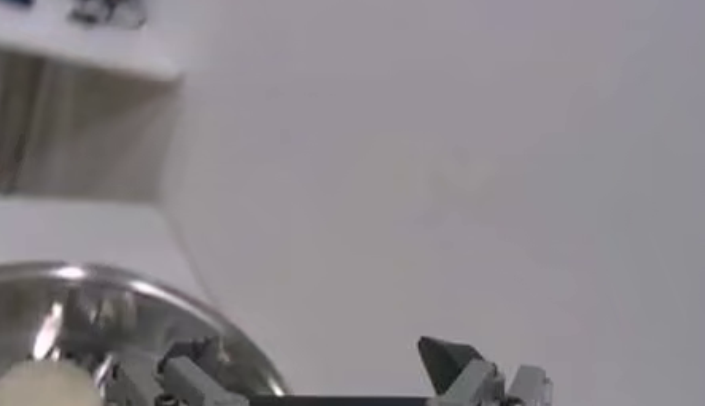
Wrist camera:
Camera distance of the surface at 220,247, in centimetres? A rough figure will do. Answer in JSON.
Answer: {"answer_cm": 73}
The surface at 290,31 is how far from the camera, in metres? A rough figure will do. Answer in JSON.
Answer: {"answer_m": 0.67}
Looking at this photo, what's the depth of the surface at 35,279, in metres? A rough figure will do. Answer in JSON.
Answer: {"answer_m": 0.37}
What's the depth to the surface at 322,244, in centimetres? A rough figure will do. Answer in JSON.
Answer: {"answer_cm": 61}
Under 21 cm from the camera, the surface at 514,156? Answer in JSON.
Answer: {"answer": false}
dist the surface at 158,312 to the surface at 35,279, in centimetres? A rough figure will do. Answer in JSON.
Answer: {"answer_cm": 10}
